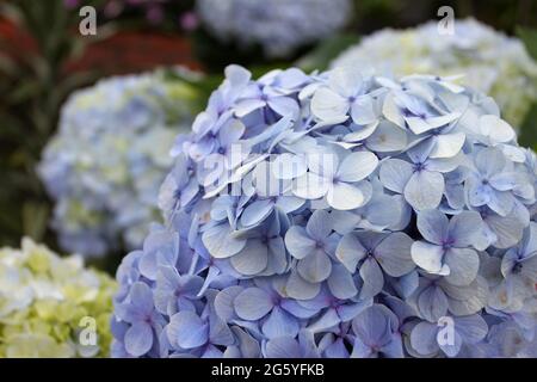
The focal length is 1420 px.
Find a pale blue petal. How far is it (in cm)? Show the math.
Position in the image: (222, 241)
Endpoints: (202, 235), (241, 248)
Apparent size = √((241 − 202)² + (248 − 235)²) = 41 px
Physical size ≈ 2.1 cm
Depth = focal length × physical size ÷ apparent size = 1420 × 2.1 ÷ 41 = 72.7 cm
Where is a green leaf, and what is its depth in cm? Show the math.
Position in the image: (327, 51)
Endpoints: (301, 67), (356, 35)
Apparent size = √((356 − 301)² + (67 − 35)²) = 64 px
Physical size ≈ 5.5 cm
Depth = focal length × physical size ÷ apparent size = 1420 × 5.5 ÷ 64 = 122.0 cm
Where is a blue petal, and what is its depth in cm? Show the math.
Position in the image: (253, 303)
Endpoints: (234, 306), (271, 301)
Apparent size = √((271 − 234)² + (306 − 301)²) = 37 px
Physical size ≈ 1.8 cm
Depth = focal length × physical size ÷ apparent size = 1420 × 1.8 ÷ 37 = 69.1 cm
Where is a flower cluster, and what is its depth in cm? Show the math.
Position in the image: (112, 160)
Endpoints: (72, 251), (150, 74)
Apparent size = √((150 − 72)² + (251 − 74)²) = 193 px
Physical size ≈ 15.9 cm
Depth = focal length × physical size ÷ apparent size = 1420 × 15.9 ÷ 193 = 117.0 cm
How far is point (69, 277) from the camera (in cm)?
85.7
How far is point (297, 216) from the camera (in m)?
0.70
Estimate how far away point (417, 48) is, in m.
1.07
